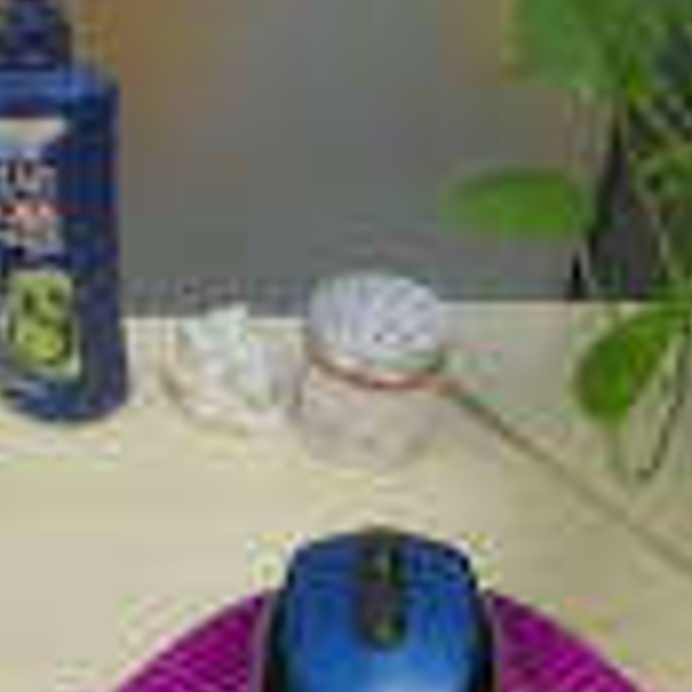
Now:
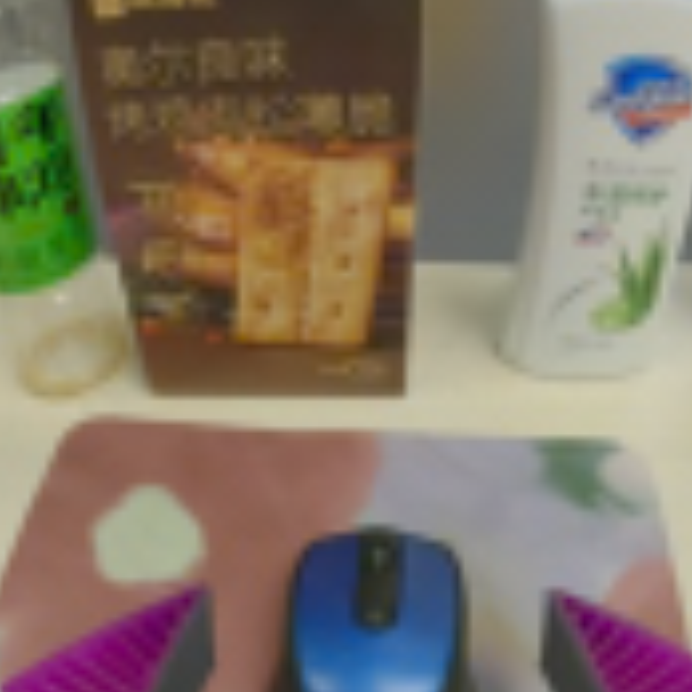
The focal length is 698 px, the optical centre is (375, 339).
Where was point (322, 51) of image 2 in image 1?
out of view
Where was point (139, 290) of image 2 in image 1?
out of view
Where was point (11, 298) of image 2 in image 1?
out of view
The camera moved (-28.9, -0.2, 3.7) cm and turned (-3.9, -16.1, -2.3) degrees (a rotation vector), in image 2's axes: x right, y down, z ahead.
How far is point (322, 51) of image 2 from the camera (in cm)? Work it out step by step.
Match in image 1: out of view, so can't triangulate
Estimated depth ≈ 21.0 cm
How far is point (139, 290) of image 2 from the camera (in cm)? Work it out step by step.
Match in image 1: out of view, so can't triangulate
Estimated depth ≈ 27.0 cm
